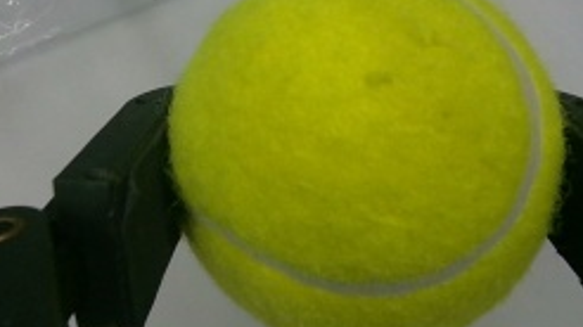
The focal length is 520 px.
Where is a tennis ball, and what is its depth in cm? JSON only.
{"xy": [366, 143], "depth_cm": 7.2}
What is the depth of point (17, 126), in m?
0.179
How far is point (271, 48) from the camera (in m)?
0.077
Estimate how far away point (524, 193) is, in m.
0.073
